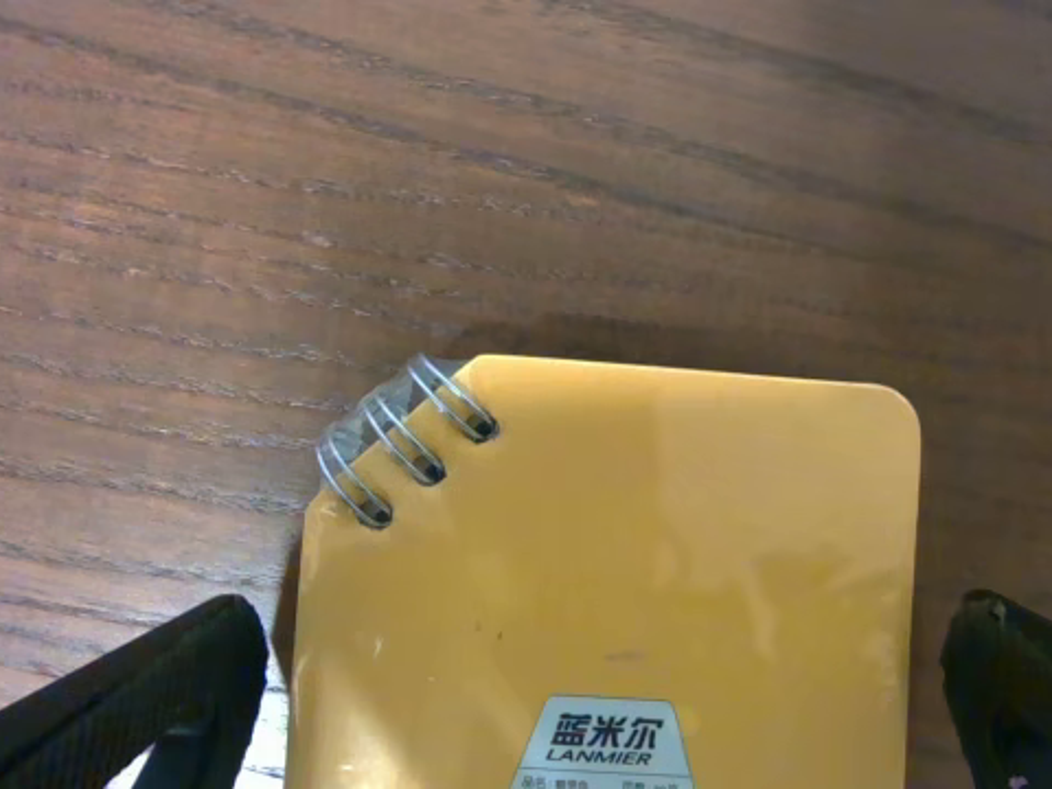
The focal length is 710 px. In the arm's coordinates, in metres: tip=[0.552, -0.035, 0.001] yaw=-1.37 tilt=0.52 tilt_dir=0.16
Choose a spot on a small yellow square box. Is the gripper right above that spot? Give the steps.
Small yellow square box: at (623, 592)
Spot straight below the gripper: (592, 652)
Error right in the image ~ 0.003 m
Error up in the image ~ 0.010 m
Image right, in the arm's axes = (cos(yaw), sin(yaw)) = (cos(-1.37), sin(-1.37)) = (0.199, -0.980)
Image up, in the arm's axes = (-sin(yaw), cos(yaw)) = (0.980, 0.199)
Move = error right * image right + error up * image up = 0.003 * (0.199, -0.980) + 0.010 * (0.980, 0.199) = (0.010, -0.001) m
Target = tip + move = (0.552, -0.035) + (0.010, -0.001) = (0.562, -0.036) m
Distance to move = sqrt(0.010**2 + (-0.001)**2) = 0.010 m
Lined up (within 0.02 m)? 0.010 < 0.02, so yes
